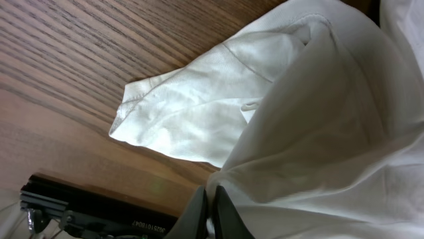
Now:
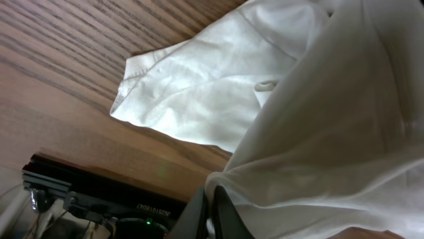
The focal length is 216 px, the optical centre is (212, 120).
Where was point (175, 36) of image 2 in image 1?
[166, 67]
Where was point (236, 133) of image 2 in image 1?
[225, 149]
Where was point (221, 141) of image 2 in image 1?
[212, 157]
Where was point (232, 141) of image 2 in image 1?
[222, 157]
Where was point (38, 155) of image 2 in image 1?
[36, 176]
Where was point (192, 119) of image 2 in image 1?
[185, 138]
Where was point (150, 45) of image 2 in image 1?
[143, 75]
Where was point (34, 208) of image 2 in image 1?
[31, 228]
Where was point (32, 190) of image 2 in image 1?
[29, 210]
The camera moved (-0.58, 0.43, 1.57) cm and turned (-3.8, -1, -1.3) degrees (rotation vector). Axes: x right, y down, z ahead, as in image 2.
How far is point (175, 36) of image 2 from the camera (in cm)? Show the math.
In image 1: (166, 67)
Lens distortion: small
Corrected for the turn = (166, 67) rotated by (3.8, 1, 1.3) degrees = (170, 51)
Parallax in y = 51 - 36 = 15 px
Pixels from centre = 51 - 120 = -69 px
Depth = (focal length * move down - pixels from centre * move ahead) / parallax = (216 * 0.43 - (-69) * 1.57) / 15 = (92.88 - (-108.33)) / 15 = 201.21 / 15 = 13.4 cm
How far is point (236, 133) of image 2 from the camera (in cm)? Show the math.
In image 1: (225, 149)
Lens distortion: small
Corrected for the turn = (225, 149) rotated by (3.8, 1, 1.3) degrees = (228, 135)
Parallax in x = 228 - 236 = -8 px, too small to triangulate
Depth ≈ 16.4 cm
